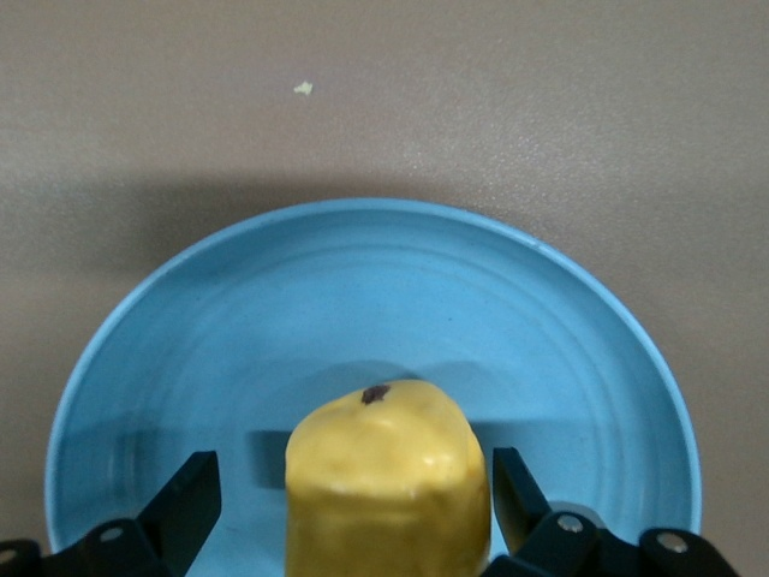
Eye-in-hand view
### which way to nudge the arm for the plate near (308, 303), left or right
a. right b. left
b

